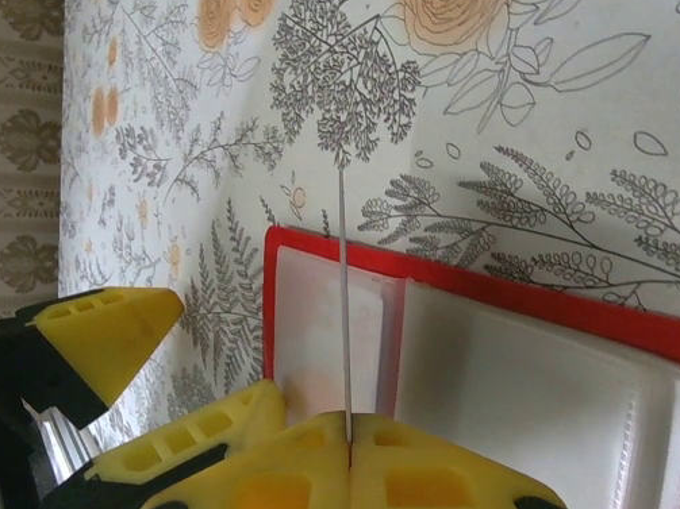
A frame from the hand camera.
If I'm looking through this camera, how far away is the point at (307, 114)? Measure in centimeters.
18.6 cm.

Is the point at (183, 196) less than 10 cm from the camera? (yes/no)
No.

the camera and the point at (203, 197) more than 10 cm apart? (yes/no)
Yes.

